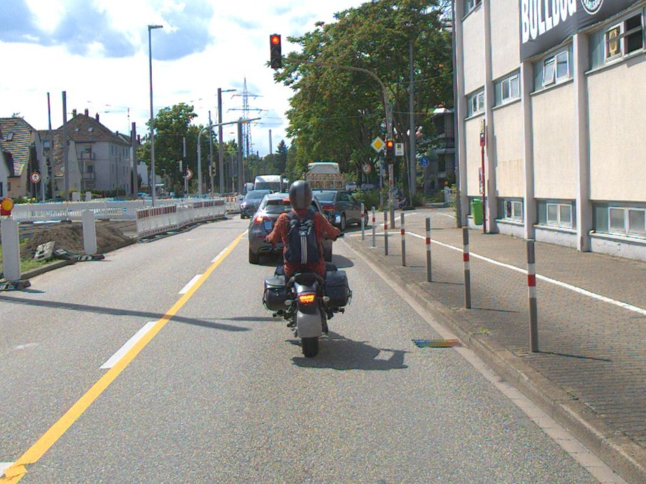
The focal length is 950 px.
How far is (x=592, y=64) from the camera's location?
744 inches

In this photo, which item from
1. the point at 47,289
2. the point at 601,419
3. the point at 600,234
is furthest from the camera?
the point at 600,234

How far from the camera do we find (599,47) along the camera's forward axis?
732 inches

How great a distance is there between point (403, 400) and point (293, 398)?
859mm

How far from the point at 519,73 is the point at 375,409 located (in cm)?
1905

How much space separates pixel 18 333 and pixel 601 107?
1206 cm

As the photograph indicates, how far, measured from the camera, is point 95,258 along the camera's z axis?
906 inches

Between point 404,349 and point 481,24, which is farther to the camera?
point 481,24

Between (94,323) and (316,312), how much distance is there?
4227 mm

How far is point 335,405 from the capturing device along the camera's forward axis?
7036mm

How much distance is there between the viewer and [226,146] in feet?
251

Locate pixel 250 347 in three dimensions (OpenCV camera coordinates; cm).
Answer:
(-73, 102, 964)

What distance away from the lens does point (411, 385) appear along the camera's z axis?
802 centimetres

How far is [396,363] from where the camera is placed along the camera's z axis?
8.88 meters

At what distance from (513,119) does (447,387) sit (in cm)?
1849

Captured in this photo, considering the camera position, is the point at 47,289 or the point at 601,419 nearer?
the point at 601,419

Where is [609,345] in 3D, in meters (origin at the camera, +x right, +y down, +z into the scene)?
(2.59, 0.89, 8.62)

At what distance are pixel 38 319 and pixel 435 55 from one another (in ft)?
188

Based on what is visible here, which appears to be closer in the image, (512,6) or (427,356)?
(427,356)

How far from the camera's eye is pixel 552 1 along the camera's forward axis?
2089 cm

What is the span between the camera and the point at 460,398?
732 cm

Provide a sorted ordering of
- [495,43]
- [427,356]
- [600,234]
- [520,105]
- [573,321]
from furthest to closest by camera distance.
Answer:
1. [495,43]
2. [520,105]
3. [600,234]
4. [573,321]
5. [427,356]

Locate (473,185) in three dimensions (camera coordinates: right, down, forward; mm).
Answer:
(4944, -1770, 31095)
